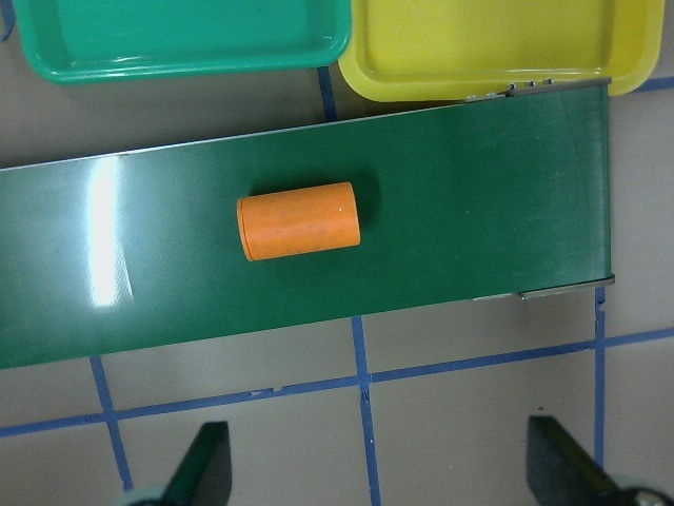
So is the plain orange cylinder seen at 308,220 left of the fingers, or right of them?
Left for the plain orange cylinder seen at 308,220.
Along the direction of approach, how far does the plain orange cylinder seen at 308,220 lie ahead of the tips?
17.6 centimeters.
